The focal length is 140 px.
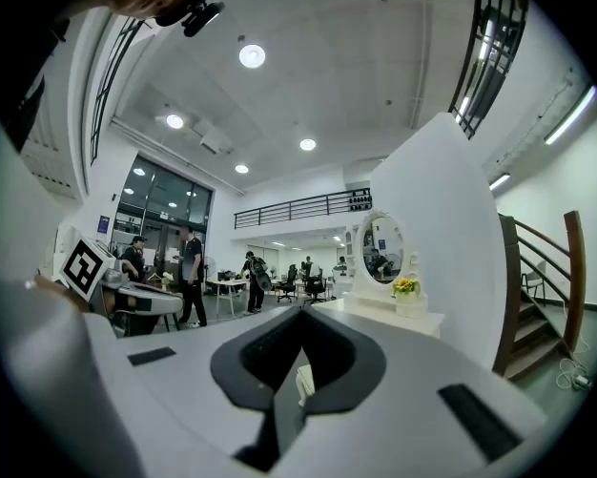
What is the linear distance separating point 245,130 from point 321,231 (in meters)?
4.356

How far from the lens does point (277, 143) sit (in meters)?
4.474

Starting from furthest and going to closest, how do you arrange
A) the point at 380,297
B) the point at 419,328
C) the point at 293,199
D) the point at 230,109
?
1. the point at 293,199
2. the point at 230,109
3. the point at 380,297
4. the point at 419,328

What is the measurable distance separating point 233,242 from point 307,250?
11.600 ft

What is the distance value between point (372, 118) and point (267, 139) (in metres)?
3.512

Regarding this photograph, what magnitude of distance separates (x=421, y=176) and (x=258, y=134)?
489.7cm

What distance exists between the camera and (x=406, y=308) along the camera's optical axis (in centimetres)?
73.2

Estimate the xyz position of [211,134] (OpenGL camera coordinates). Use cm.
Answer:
(-279.2, 330.9, -356.5)

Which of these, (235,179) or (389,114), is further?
(235,179)

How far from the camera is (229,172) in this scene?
5.650 m

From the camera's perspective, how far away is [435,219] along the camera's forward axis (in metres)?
0.844

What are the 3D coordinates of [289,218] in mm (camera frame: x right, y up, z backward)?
(-355, 785, -5598)

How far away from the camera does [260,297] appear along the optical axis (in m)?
3.470

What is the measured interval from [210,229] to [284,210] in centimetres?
321.8

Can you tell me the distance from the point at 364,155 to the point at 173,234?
7.696 metres

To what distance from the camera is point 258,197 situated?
257.37 inches

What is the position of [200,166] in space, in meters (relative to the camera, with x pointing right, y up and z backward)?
(-3.887, 2.847, -4.732)

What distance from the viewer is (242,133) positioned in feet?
13.038

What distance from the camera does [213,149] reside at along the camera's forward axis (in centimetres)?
371.3

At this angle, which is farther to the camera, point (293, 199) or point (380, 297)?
point (293, 199)

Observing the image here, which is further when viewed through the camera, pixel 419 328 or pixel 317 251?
pixel 317 251

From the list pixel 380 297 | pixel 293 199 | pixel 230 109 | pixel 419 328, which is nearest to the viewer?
pixel 419 328

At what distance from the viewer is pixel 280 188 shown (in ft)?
20.121
